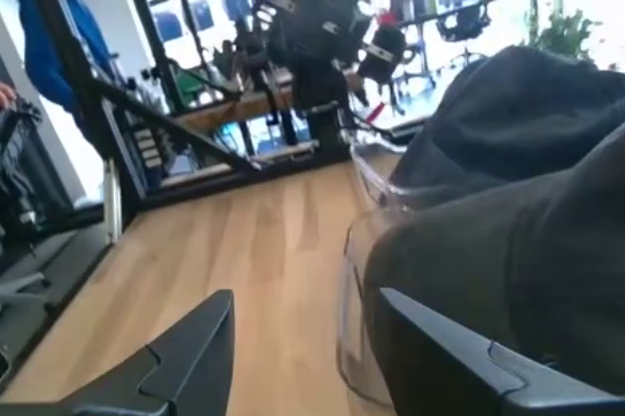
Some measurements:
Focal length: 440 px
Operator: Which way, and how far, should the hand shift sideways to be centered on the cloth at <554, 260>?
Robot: 4.8 in to the right, roughly.
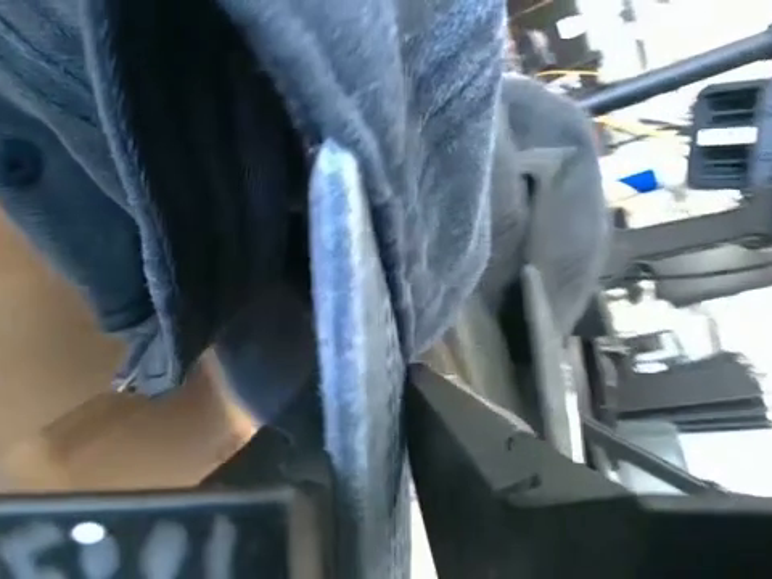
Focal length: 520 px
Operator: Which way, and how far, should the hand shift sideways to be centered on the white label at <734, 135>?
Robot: 8.8 in to the right, roughly.
